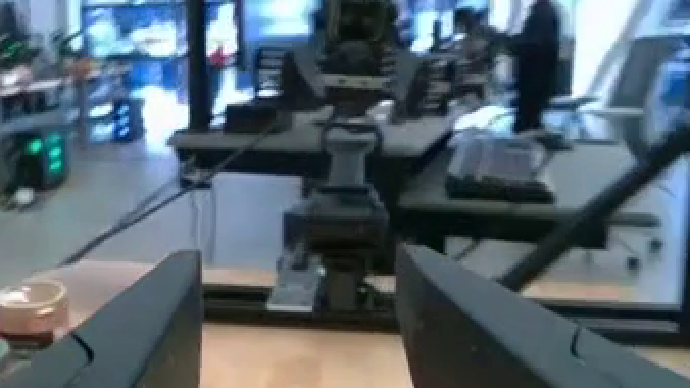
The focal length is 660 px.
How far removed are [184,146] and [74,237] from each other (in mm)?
2799

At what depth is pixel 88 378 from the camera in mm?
62

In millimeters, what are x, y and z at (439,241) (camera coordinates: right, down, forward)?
(141, 73, 1075)

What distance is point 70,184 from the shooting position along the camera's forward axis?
471.0 cm

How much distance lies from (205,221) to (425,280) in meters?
1.305

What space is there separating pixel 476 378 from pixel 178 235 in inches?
147.20

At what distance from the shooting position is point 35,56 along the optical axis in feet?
15.735

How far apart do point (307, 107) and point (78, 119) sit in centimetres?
521.5

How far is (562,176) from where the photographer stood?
1.190m

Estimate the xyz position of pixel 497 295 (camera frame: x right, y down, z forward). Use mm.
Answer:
(19, 13, 91)

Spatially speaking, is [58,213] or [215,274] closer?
[215,274]

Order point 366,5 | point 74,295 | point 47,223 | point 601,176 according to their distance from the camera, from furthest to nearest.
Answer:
point 47,223 → point 601,176 → point 74,295 → point 366,5

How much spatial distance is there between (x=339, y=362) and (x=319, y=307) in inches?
3.74

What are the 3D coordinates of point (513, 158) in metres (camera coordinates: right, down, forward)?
(0.283, -0.064, 1.204)

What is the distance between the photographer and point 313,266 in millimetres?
868

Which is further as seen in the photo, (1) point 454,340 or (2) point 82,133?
(2) point 82,133

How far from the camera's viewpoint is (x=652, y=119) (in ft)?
10.806

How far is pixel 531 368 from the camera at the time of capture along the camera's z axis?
0.234ft

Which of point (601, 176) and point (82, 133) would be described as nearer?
point (601, 176)

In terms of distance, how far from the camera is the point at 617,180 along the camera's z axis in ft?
2.338

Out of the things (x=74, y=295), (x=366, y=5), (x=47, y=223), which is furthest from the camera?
(x=47, y=223)

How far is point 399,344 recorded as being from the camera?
0.722m

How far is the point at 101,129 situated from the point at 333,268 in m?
5.073
